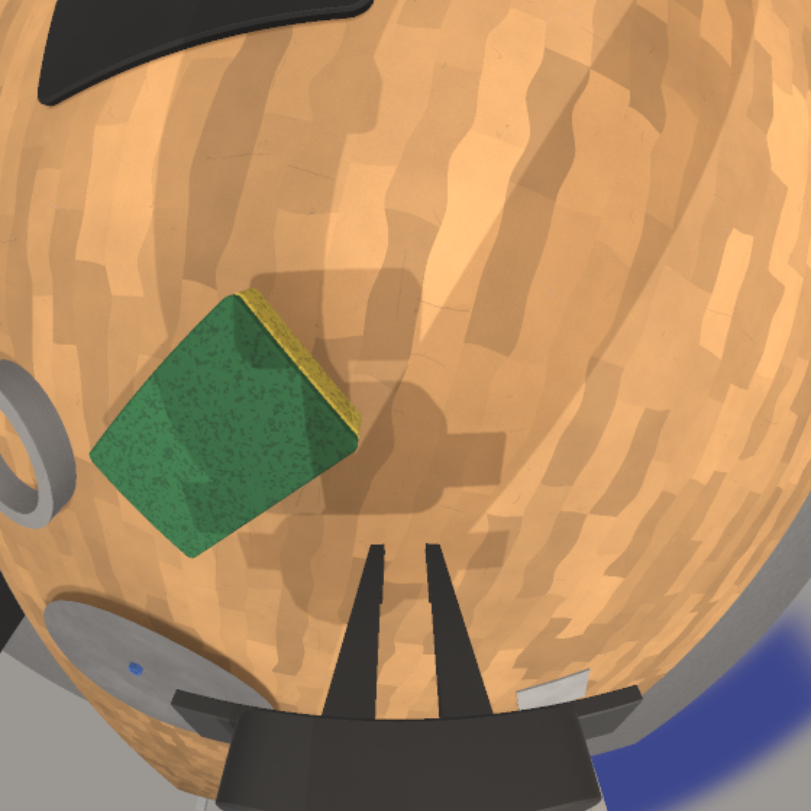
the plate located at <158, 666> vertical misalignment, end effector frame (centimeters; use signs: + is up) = -18.2
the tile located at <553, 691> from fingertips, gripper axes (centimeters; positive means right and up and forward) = [+13.2, -22.3, +3.3]
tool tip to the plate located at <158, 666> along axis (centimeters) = 1.8
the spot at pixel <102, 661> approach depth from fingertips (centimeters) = 1.5
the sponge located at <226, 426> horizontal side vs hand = left
